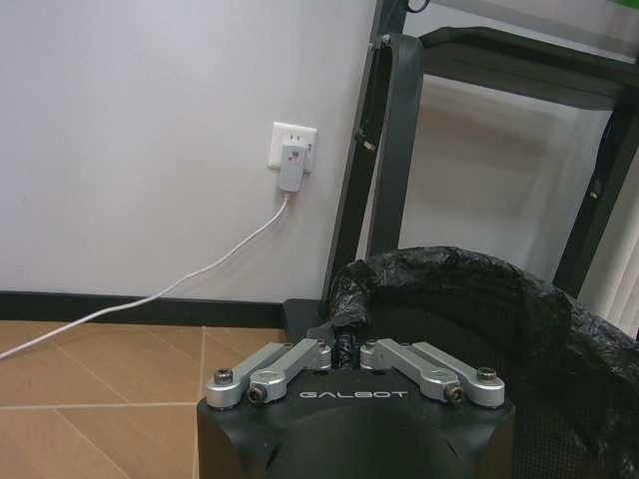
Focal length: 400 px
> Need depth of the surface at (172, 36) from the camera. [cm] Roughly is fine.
Roughly 64 cm.
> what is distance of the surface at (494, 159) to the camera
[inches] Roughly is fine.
Roughly 33 in.
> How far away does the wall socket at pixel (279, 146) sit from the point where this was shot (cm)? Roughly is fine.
Roughly 73 cm.
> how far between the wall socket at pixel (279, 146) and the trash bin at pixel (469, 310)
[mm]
Roughly 547 mm.
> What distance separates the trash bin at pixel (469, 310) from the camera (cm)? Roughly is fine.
Roughly 26 cm.
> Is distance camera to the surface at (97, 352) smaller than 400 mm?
No.
